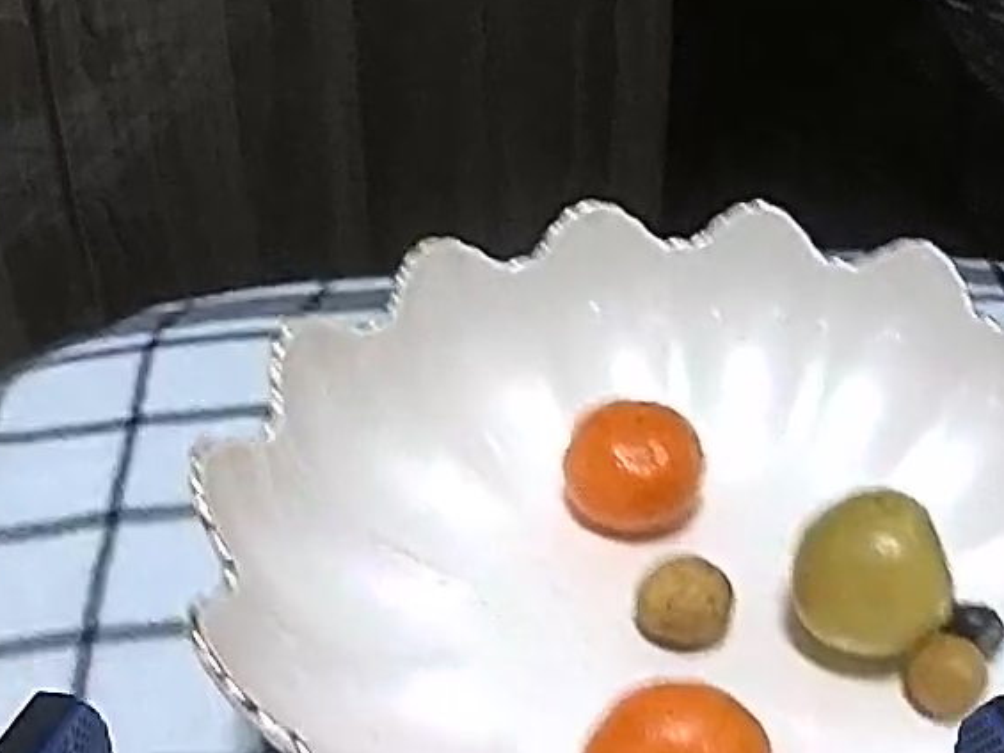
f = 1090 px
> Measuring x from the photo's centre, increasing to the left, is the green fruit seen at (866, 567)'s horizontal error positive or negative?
negative
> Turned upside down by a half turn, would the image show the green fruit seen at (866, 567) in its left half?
yes
